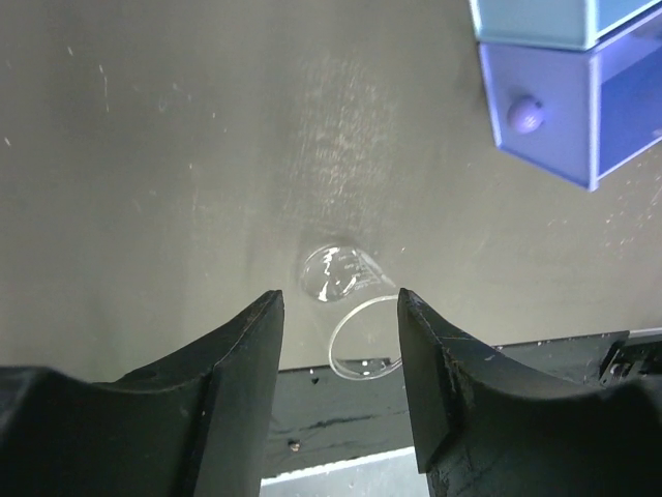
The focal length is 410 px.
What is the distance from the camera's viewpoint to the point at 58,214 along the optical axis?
19.6 cm

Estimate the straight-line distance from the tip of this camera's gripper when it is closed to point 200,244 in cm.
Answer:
11.4

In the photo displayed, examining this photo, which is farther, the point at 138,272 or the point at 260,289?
the point at 260,289

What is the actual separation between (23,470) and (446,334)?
0.08 meters

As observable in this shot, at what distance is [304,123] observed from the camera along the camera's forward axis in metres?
0.22

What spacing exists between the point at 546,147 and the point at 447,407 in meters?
0.20

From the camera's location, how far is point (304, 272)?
265 mm

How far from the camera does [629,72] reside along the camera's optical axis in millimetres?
271

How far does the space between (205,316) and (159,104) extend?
0.13 meters

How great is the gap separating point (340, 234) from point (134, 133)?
0.425ft

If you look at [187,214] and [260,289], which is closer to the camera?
[187,214]

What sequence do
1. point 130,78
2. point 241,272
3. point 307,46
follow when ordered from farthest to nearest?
1. point 241,272
2. point 307,46
3. point 130,78

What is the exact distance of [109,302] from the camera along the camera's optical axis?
0.741 ft

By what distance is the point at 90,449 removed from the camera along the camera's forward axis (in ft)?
0.14

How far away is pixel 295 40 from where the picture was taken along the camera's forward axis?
0.20m

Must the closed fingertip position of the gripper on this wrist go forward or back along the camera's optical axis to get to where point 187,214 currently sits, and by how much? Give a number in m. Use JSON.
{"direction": "forward", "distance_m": 0.070}

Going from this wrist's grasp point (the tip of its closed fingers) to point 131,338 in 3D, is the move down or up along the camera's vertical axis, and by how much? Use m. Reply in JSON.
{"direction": "down", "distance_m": 0.034}

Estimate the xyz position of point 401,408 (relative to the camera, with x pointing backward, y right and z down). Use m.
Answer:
(-0.371, 0.060, 0.147)

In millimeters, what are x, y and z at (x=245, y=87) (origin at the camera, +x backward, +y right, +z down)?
(-200, -45, -80)

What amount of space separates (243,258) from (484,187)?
0.571 ft

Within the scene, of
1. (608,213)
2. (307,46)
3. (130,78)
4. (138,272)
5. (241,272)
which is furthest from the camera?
(608,213)

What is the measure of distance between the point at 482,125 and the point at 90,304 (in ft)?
0.85

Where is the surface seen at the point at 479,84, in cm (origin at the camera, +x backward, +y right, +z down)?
(-24.6, 8.8, -10.1)

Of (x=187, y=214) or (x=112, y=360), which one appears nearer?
(x=187, y=214)

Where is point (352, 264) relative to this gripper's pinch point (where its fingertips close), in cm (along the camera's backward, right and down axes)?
(-12.7, 1.0, -0.9)

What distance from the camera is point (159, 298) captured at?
23.6 cm

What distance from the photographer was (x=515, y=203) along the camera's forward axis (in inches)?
12.02
